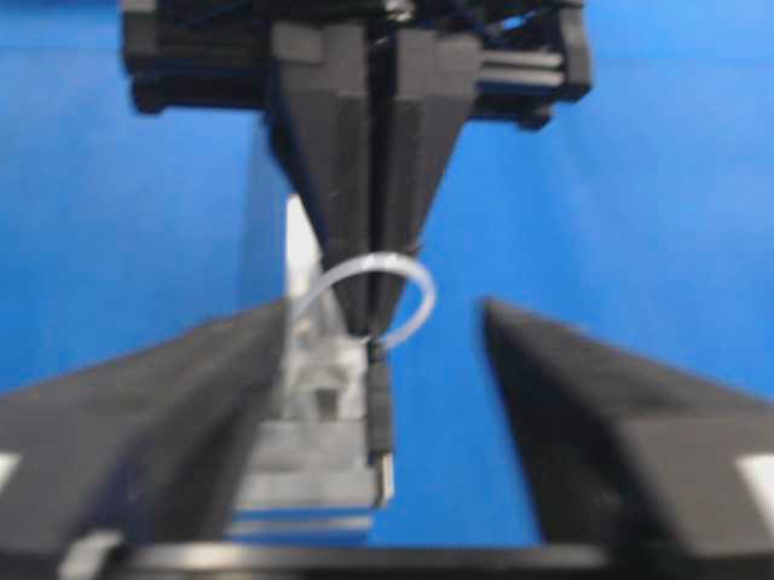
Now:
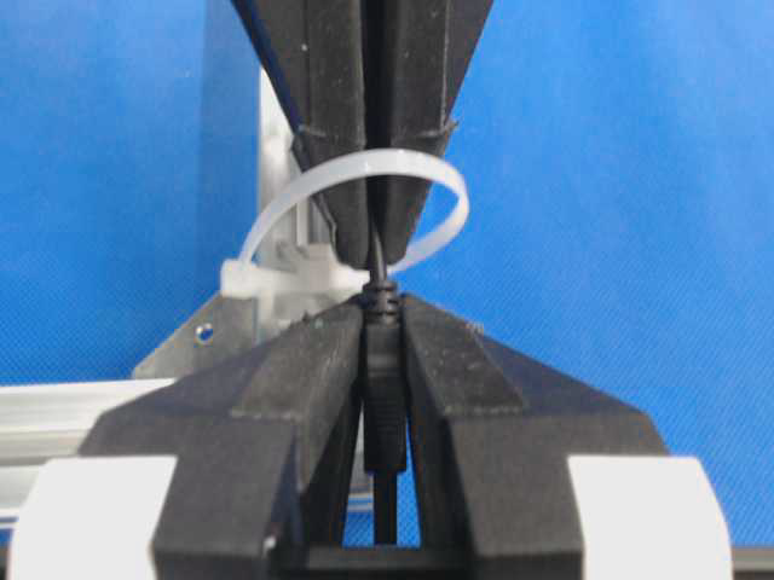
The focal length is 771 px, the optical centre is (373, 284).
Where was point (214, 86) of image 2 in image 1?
[249, 237]
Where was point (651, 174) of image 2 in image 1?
[571, 308]
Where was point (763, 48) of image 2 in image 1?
[652, 225]
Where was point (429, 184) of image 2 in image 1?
[407, 282]
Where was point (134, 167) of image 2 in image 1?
[187, 291]
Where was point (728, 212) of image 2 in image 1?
[628, 335]
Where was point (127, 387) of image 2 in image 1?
hidden
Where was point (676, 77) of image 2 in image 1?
[589, 242]
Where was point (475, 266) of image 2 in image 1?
[441, 367]
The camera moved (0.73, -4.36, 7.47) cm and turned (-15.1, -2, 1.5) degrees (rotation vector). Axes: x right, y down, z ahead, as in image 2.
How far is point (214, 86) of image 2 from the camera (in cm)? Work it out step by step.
In image 1: (249, 237)
Lens distortion: small
Corrected for the turn = (249, 237) rotated by (15.1, 2, -1.5) degrees = (267, 29)
Shift in y = 29 - 86 = -57 px
Pixels from centre = 29 - 284 = -255 px
Depth = (focal length * move down - pixels from centre * move ahead) / shift = (771 * (-4.36) - (-255) * 7.47) / (-57) = (-3361.56 - (-1904.85)) / (-57) = -1456.71 / (-57) = 25.6 cm
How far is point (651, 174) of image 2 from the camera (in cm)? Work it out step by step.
In image 1: (571, 308)
Lens distortion: small
Corrected for the turn = (571, 308) rotated by (15.1, 2, -1.5) degrees = (604, 95)
Shift in y = 95 - 174 = -79 px
Pixels from centre = 95 - 284 = -189 px
Depth = (focal length * move down - pixels from centre * move ahead) / shift = (771 * (-4.36) - (-189) * 7.47) / (-79) = (-3361.56 - (-1411.83)) / (-79) = -1949.73 / (-79) = 24.7 cm
